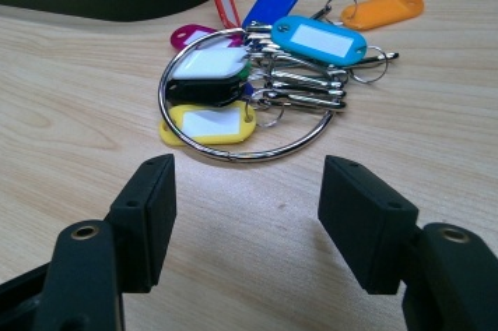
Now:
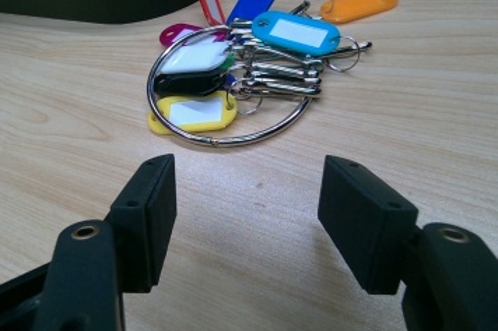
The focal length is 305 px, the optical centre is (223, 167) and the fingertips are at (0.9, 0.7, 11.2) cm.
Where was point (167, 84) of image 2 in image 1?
[180, 91]
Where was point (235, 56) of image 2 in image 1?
[252, 62]
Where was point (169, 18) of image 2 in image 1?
[180, 18]
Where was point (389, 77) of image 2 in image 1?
[417, 91]
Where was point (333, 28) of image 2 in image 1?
[359, 37]
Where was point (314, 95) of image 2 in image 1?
[338, 109]
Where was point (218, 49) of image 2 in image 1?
[236, 55]
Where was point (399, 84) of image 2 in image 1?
[428, 99]
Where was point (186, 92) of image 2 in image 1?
[201, 102]
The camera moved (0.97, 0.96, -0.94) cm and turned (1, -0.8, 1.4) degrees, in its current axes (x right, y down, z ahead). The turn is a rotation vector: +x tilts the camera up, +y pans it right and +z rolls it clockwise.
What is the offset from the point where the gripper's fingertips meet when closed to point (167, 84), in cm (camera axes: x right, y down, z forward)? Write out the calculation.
Same point in image 1: (180, 91)
Lens distortion: small
Corrected for the turn = (180, 91) rotated by (-1, 0.8, -1.4) degrees = (183, 98)
Disparity in x = 183 - 167 = 16 px
Pixels from centre = 183 - 223 = -40 px
Depth = (focal length * move right - pixels from centre * move ahead) / disparity = (305 * 0.97 - (-40) * (-0.94)) / 16 = (295.85 - 37.6) / 16 = 258.25 / 16 = 16.1 cm
Right of the camera = (x - centre x) * depth / focal length = (167 - 223) * 16.1 / 305 = -3.0 cm
Down from the camera = (y - centre y) * depth / focal length = (84 - 167) * 16.1 / 305 = -4.4 cm
From the fingertips = (right, down, depth) - fingertips = (-3.0, -4.4, 16.1) - (0.9, 0.7, 11.2) = (-3.9, -5.1, 4.9) cm
Is that point where the fingertips would close? no
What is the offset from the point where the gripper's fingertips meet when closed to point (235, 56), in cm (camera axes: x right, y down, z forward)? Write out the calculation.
Same point in image 1: (252, 62)
Lens distortion: small
Corrected for the turn = (252, 62) rotated by (-1, 0.8, -1.4) degrees = (254, 67)
Disparity in x = 254 - 235 = 19 px
Pixels from centre = 254 - 223 = 31 px
Depth = (focal length * move right - pixels from centre * move ahead) / disparity = (305 * 0.97 - 31 * (-0.94)) / 19 = (295.85 - (-29.14)) / 19 = 324.99 / 19 = 17.1 cm
Right of the camera = (x - centre x) * depth / focal length = (235 - 223) * 17.1 / 305 = 0.7 cm
Down from the camera = (y - centre y) * depth / focal length = (56 - 167) * 17.1 / 305 = -6.2 cm
From the fingertips = (right, down, depth) - fingertips = (0.7, -6.2, 17.1) - (0.9, 0.7, 11.2) = (-0.2, -6.9, 5.9) cm
Is that point where the fingertips would close? no
